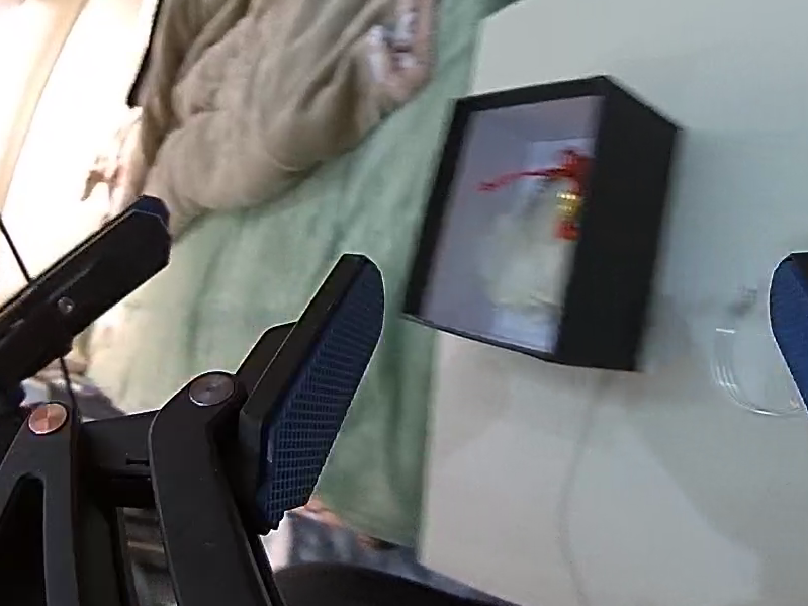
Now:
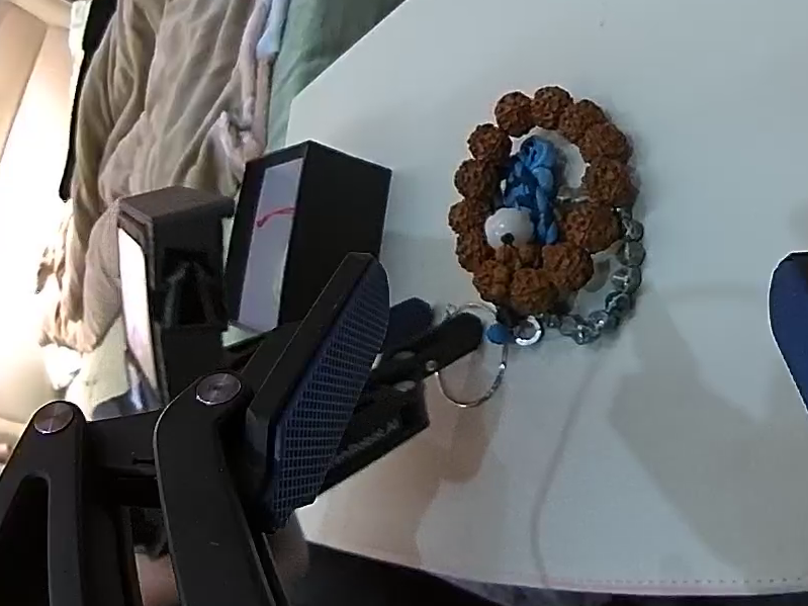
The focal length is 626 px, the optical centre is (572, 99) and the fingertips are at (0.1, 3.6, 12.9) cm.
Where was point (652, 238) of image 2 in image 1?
out of view
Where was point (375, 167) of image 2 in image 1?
[664, 122]
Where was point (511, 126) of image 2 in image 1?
out of view
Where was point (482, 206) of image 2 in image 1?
out of view
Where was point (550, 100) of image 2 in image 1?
out of view
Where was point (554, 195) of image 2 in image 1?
out of view
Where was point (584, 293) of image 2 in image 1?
out of view
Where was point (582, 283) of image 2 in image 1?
out of view
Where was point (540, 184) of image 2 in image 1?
out of view
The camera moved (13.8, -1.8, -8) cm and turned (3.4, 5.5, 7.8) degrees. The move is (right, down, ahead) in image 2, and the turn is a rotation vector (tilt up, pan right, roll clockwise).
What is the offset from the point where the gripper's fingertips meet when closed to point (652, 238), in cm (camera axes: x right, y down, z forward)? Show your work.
In image 1: out of view, so can't triangulate
Depth ≈ 22.4 cm
Right of the camera ≈ 3.0 cm
Down from the camera ≈ 5.1 cm
Offset = (right, down, depth) − fingertips = (3.0, 5.1, 22.4) − (0.1, 3.6, 12.9) = (2.9, 1.5, 9.5) cm
If I closed now, would that point be between the fingertips? no
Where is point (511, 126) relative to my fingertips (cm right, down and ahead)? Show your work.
In image 1: out of view, so can't triangulate
Depth ≈ 26.9 cm
Right of the camera = (x − centre x) × depth ÷ focal length = (511 − 572) × 26.9 ÷ 626 = -2.6 cm
Down from the camera = (y − centre y) × depth ÷ focal length = (126 − 99) × 26.9 ÷ 626 = 1.2 cm
Offset = (right, down, depth) − fingertips = (-2.6, 1.2, 26.9) − (0.1, 3.6, 12.9) = (-2.7, -2.4, 14.0) cm
If I closed now, would that point be between the fingertips? no
